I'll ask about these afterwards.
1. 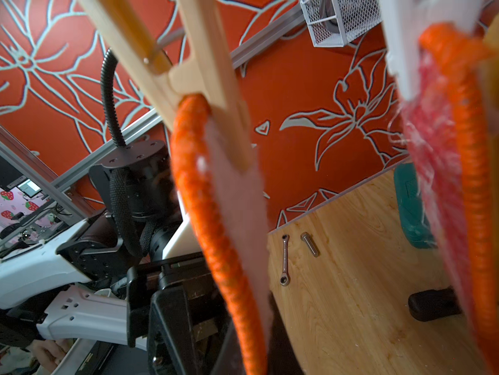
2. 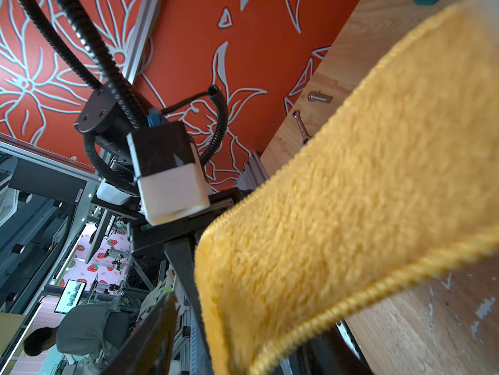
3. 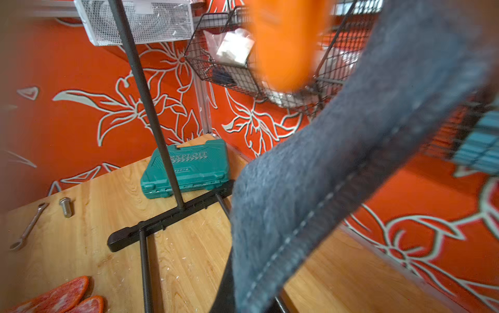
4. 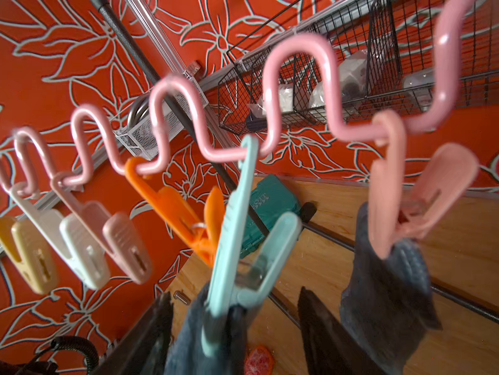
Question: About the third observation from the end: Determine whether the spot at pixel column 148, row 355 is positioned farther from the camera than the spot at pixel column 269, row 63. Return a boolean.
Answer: false

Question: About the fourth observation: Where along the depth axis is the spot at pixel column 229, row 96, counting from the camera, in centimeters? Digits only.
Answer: 67.7

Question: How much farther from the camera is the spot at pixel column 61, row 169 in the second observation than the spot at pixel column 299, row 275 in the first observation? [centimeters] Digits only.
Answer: 9.5

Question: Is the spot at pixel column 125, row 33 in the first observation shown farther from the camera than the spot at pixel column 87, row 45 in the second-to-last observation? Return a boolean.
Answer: false

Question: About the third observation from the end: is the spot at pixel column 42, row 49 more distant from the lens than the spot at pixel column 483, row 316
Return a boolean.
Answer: true

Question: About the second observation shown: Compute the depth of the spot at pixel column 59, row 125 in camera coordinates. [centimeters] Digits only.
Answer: 54.5

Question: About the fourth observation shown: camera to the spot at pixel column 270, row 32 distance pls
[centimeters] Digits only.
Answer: 46.6

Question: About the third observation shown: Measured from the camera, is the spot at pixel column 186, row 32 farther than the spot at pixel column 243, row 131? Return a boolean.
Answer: false

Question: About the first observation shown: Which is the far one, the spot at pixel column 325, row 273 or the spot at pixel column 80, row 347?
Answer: spot at pixel column 80, row 347

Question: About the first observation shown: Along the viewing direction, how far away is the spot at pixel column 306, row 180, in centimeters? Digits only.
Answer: 62.8

